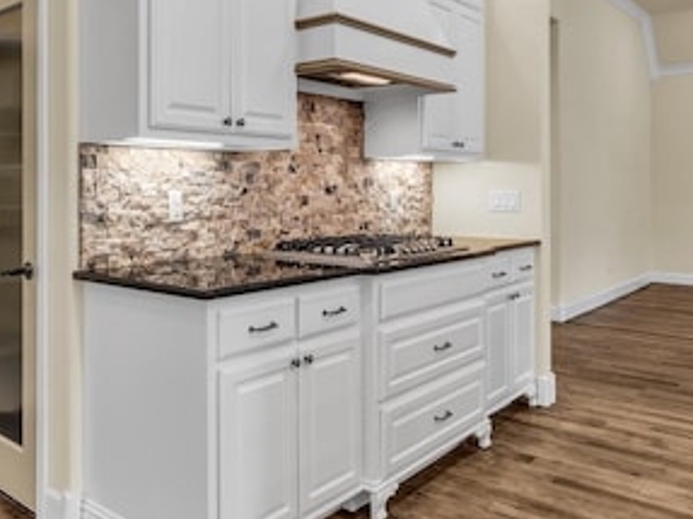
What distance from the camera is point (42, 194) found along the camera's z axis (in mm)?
2429

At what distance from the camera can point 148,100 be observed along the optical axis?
2.20 metres

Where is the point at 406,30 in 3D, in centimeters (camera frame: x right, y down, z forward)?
(25, -108, 331)

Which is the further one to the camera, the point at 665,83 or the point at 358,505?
the point at 665,83

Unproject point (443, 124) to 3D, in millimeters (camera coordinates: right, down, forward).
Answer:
(494, -766, 4017)

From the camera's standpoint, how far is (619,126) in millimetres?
8524

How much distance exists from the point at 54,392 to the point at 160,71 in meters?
1.28

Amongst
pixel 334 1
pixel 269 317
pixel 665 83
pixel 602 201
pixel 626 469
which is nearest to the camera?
pixel 269 317

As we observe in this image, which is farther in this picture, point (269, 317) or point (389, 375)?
point (389, 375)

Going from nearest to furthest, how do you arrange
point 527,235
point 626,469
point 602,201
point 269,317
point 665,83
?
1. point 269,317
2. point 626,469
3. point 527,235
4. point 602,201
5. point 665,83

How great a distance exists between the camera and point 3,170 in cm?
264

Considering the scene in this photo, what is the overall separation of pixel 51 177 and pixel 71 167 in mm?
107

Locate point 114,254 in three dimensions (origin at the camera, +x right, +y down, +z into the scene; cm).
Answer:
(-91, -2, 255)

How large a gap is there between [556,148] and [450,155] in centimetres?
310

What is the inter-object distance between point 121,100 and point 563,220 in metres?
5.52

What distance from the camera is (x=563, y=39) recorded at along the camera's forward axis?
677 cm

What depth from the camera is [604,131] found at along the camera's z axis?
317 inches

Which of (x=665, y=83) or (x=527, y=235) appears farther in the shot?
(x=665, y=83)

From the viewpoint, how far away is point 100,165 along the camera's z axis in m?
2.49

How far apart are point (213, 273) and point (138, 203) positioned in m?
0.54

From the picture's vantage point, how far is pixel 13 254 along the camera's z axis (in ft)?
8.65

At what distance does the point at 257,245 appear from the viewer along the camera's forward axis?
3297mm

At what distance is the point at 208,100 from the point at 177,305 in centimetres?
79
